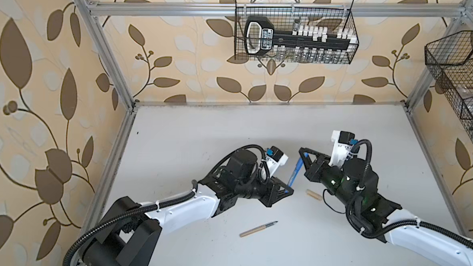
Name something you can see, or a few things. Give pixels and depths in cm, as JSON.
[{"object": "rear wire basket", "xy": [292, 28], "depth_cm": 82.2}, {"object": "black tool in basket", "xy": [261, 37], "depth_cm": 84.7}, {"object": "aluminium rear crossbar", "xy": [317, 9], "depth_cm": 91.6}, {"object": "beige pen cap", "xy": [318, 197], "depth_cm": 95.0}]
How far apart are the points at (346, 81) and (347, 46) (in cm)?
34.1
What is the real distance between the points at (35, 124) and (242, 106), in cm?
70.1
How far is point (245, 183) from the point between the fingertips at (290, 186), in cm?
17.6
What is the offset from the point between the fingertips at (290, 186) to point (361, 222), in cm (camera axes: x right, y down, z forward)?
12.2, 3.7, -20.5
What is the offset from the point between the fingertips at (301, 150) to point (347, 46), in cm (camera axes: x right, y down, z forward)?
14.1, -29.6, 5.2
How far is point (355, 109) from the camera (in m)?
1.222
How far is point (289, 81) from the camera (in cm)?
118.0
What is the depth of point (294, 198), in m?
0.813
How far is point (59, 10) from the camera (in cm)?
84.2
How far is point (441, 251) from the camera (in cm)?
49.0
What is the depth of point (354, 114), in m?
1.233
